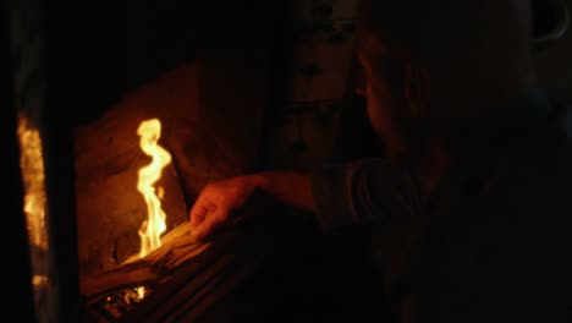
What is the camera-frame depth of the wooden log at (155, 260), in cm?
178.9
